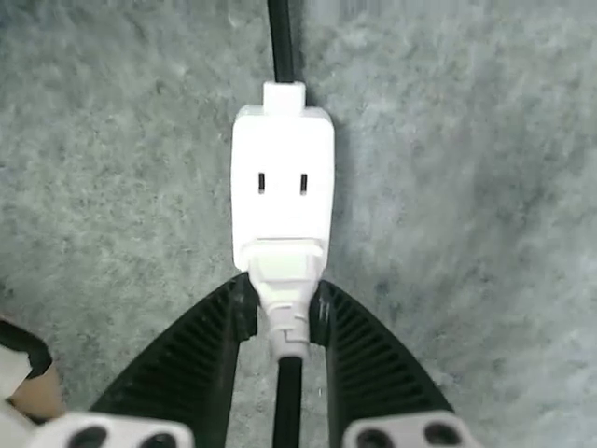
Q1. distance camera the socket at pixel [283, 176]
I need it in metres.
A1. Roughly 0.111 metres.

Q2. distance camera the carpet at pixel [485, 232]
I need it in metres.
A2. Roughly 0.138 metres.

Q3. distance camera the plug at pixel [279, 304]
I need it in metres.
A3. Roughly 0.112 metres.

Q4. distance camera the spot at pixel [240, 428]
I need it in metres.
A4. Roughly 0.188 metres.

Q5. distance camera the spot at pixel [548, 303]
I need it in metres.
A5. Roughly 0.149 metres.

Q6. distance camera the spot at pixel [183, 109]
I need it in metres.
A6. Roughly 0.126 metres.

